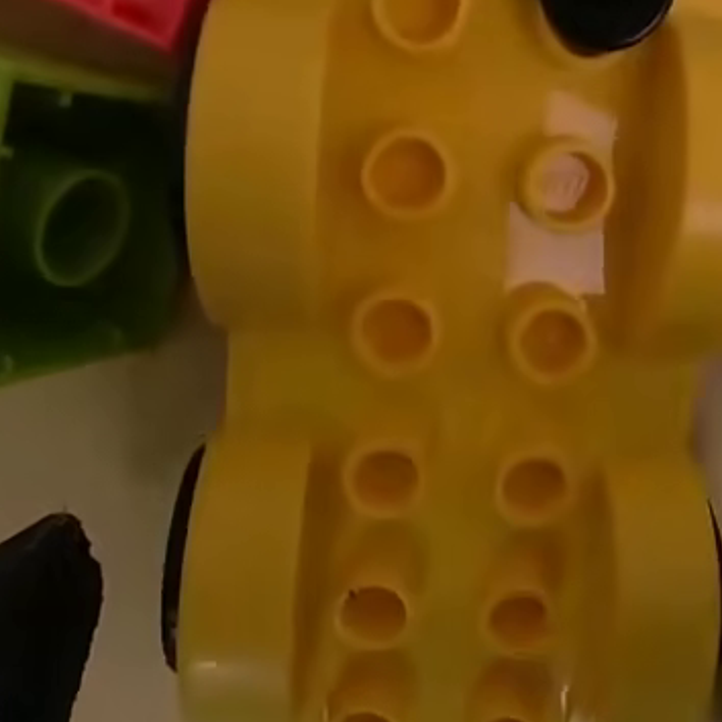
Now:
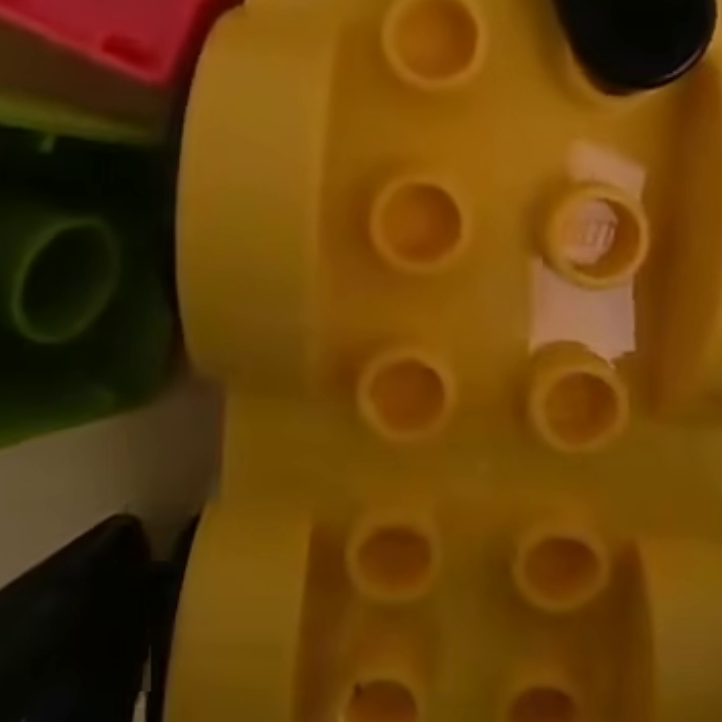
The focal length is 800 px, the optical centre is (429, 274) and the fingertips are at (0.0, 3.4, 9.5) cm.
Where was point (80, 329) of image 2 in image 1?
[95, 273]
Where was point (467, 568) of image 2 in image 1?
[451, 488]
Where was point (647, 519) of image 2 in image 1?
[613, 444]
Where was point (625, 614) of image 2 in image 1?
[593, 529]
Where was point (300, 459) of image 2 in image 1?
[297, 390]
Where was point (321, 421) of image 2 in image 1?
[317, 356]
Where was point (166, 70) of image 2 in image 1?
[171, 32]
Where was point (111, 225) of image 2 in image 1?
[122, 177]
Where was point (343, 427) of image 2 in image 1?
[338, 361]
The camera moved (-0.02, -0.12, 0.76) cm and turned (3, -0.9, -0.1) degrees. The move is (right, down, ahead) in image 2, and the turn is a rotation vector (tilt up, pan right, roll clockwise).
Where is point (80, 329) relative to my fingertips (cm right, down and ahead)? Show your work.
Same point in image 1: (95, 273)
Lens distortion: small
Corrected for the turn = (95, 273) rotated by (-3, 0.9, 0.1) degrees = (109, 314)
Shift in x = 109 - 80 = 29 px
Pixels from centre = 109 - 429 = -320 px
Depth = (focal length × move right - pixels from centre × move ahead) / shift = (800 × (-0.02) - (-320) × 0.76) / 29 = (-16 - (-243.2)) / 29 = 227.2 / 29 = 7.8 cm
Right of the camera = (x - centre x) × depth / focal length = (80 - 429) × 7.8 / 800 = -3.4 cm
Down from the camera = (y - centre y) × depth / focal length = (329 - 274) × 7.8 / 800 = 0.5 cm
From the fingertips = (right, down, depth) - fingertips = (-3.4, 0.5, 7.8) - (0.0, 3.4, 9.5) = (-3.4, -2.9, -1.7) cm
Is that point where the fingertips would close? no
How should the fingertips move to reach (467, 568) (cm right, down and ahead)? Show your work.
Same point in image 1: (451, 488)
Lens distortion: small
Corrected for the turn = (451, 488) rotated by (-3, 0.9, 0.1) degrees = (464, 534)
Shift in y = 534 - 568 = -34 px
Pixels from centre = 534 - 274 = 260 px
Depth = (focal length × move down - pixels from centre × move ahead) / shift = (800 × (-0.12) - 260 × 0.76) / (-34) = (-96 - 197.6) / (-34) = -293.6 / (-34) = 8.6 cm
Right of the camera = (x - centre x) × depth / focal length = (467 - 429) × 8.6 / 800 = 0.4 cm
Down from the camera = (y - centre y) × depth / focal length = (568 - 274) × 8.6 / 800 = 3.2 cm
From the fingertips = (right, down, depth) - fingertips = (0.4, 3.2, 8.6) - (0.0, 3.4, 9.5) = (0.4, -0.2, -0.9) cm
Is that point where the fingertips would close? yes
